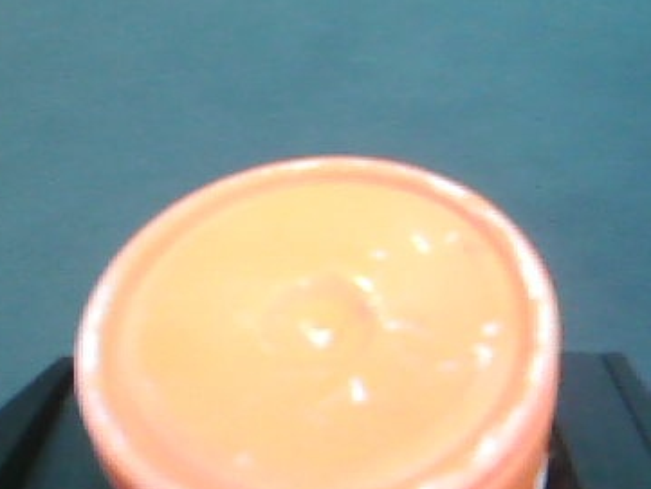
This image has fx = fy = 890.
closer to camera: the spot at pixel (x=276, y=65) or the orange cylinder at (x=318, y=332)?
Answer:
orange cylinder at (x=318, y=332)
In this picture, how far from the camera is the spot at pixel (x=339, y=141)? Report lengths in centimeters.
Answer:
55.3
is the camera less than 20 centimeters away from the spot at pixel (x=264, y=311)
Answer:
yes
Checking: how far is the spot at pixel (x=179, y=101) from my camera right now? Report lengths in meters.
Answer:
0.572
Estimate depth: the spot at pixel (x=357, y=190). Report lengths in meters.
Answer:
0.104
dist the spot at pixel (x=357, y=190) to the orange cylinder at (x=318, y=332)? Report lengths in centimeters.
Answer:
2.0
